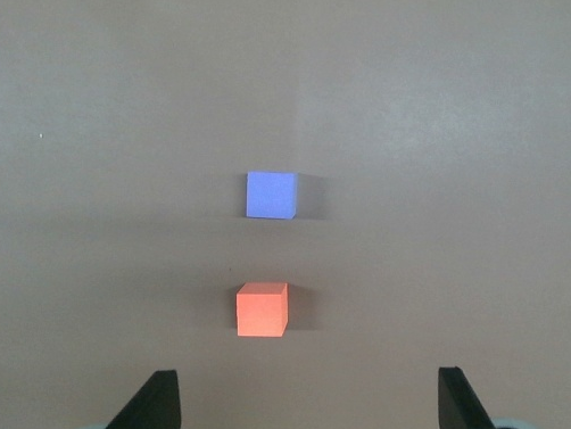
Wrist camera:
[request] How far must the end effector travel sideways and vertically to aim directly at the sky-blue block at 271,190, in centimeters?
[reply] Left: 7.3 cm, up: 4.4 cm.
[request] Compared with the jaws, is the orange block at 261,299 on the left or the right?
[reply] Left.
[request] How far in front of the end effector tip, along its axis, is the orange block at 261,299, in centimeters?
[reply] 42.7 cm.
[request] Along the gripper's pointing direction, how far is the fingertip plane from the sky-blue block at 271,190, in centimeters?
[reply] 42.3 cm.
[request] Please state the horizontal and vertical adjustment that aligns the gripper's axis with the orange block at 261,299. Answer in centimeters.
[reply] Left: 9.0 cm, down: 10.4 cm.
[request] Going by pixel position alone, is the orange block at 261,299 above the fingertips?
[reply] Yes.
